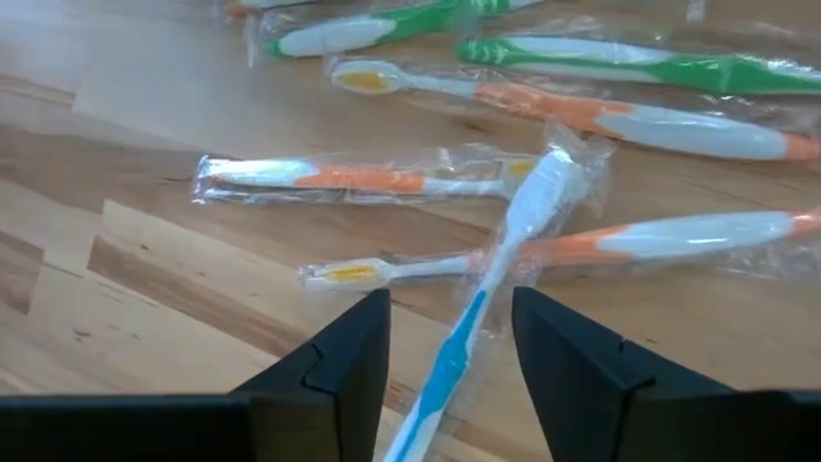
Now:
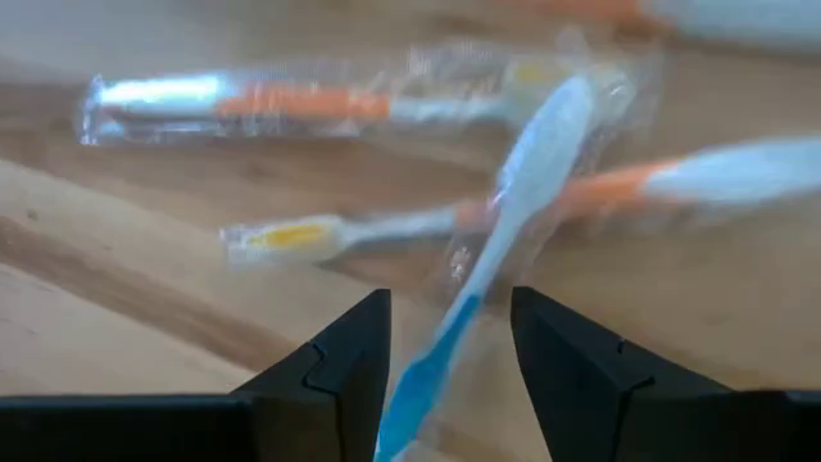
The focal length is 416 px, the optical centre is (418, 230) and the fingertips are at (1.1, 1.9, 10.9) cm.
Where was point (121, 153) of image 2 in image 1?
[220, 208]
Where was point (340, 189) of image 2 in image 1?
[384, 240]
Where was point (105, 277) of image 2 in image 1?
[200, 298]
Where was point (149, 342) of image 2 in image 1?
[232, 349]
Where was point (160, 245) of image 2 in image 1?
[248, 276]
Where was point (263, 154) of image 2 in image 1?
[329, 214]
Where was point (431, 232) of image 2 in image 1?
[450, 271]
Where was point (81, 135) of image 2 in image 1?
[193, 196]
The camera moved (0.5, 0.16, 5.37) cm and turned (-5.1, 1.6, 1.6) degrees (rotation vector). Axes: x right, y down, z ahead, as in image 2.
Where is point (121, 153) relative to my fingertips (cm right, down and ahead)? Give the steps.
Match in image 1: (220, 208)
Lens distortion: small
With the camera's turn undone = (220, 208) rotated by (5.1, -1.6, -1.6) degrees = (203, 176)
Shift in x = 203 - 121 = 82 px
Pixels from centre = 203 - 418 = -215 px
Depth = (focal length * move right - pixels from centre * move ahead) / shift = (416 * 0.5 - (-215) * 5.37) / 82 = (208 - (-1154.55)) / 82 = 1362.55 / 82 = 16.6 cm
Right of the camera: about -12.0 cm
Down from the camera: about -3.1 cm
From the fingertips = (right, down, depth) - fingertips = (-12.0, -3.1, 16.6) - (1.1, 1.9, 10.9) = (-13.1, -5.0, 5.7) cm
Between the fingers? no
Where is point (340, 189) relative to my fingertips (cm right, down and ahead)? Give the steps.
Match in image 1: (384, 240)
Lens distortion: small
With the camera's turn undone = (384, 240) rotated by (5.1, -1.6, -1.6) degrees = (372, 204)
Shift in x = 372 - 340 = 32 px
Pixels from centre = 372 - 418 = -46 px
Depth = (focal length * move right - pixels from centre * move ahead) / shift = (416 * 0.5 - (-46) * 5.37) / 32 = (208 - (-247.02)) / 32 = 455.02 / 32 = 14.2 cm
Right of the camera = (x - centre x) * depth / focal length = (340 - 418) * 14.2 / 416 = -2.7 cm
Down from the camera = (y - centre y) * depth / focal length = (189 - 230) * 14.2 / 416 = -1.4 cm
From the fingertips = (right, down, depth) - fingertips = (-2.7, -1.4, 14.2) - (1.1, 1.9, 10.9) = (-3.8, -3.3, 3.3) cm
Between the fingers? no
